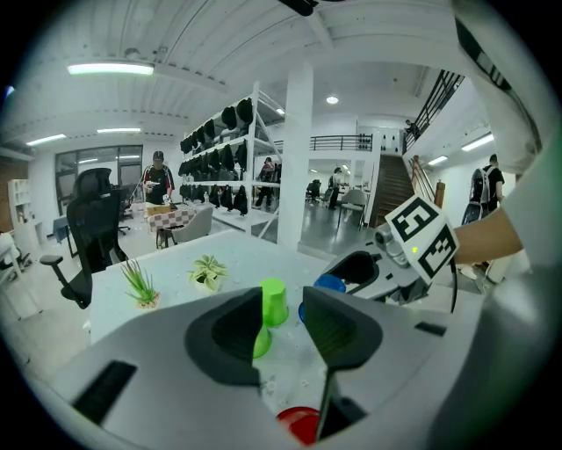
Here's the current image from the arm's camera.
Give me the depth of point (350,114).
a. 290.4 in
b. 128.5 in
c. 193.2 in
c
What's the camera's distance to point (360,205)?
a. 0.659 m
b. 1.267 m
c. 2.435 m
c
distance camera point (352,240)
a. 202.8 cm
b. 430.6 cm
a
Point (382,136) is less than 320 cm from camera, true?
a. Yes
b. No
b
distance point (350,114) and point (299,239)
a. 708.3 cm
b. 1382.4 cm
a
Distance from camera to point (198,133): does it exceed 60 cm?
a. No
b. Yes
b
